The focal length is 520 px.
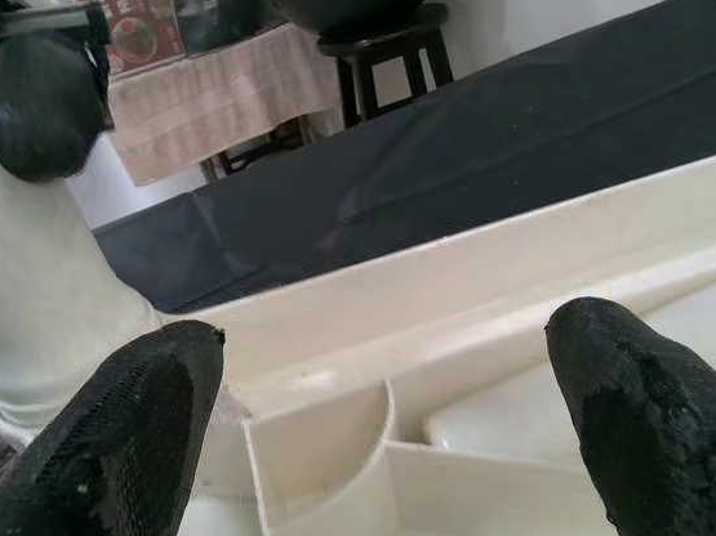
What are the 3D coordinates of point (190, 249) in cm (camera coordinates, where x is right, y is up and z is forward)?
(-13.5, 1.5, 41.2)

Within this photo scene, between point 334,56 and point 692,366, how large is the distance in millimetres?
1068

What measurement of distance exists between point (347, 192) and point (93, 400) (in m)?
0.370

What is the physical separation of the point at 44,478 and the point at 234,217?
39.4 centimetres

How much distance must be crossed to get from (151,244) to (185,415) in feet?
1.257

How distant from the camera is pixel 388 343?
0.236 m

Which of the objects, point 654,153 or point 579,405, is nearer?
point 579,405

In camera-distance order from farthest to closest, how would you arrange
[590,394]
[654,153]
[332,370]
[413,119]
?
[413,119]
[654,153]
[332,370]
[590,394]

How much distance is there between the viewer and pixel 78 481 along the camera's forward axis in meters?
0.061

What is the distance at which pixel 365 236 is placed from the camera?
0.368 m

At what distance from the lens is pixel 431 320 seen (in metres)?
0.242

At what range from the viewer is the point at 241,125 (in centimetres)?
123.6

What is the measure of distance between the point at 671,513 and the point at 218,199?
45.5cm

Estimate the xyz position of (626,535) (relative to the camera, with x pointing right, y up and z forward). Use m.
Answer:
(0.039, -0.039, 0.075)

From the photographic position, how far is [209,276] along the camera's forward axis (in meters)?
0.372

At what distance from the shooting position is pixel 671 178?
0.244 meters

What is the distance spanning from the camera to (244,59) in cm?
117.1

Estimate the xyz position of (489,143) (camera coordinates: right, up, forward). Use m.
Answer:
(0.110, 0.105, 0.441)

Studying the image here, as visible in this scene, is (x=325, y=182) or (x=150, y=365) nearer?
(x=150, y=365)

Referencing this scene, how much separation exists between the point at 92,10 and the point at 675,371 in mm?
178

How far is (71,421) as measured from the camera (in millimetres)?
66

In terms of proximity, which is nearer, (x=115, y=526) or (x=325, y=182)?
(x=115, y=526)

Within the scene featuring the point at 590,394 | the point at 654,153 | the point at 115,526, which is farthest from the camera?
the point at 654,153
